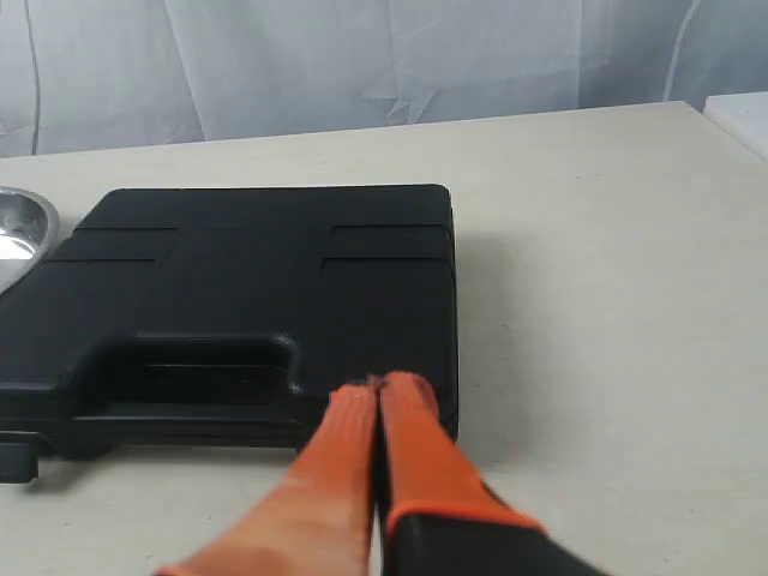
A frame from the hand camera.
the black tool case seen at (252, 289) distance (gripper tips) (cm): 23
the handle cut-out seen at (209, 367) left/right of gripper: left
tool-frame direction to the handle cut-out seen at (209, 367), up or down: down
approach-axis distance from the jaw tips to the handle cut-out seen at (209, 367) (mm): 190
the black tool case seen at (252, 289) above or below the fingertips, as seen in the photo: above
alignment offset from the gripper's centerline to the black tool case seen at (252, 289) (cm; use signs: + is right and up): -7, -6
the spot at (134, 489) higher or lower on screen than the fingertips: lower
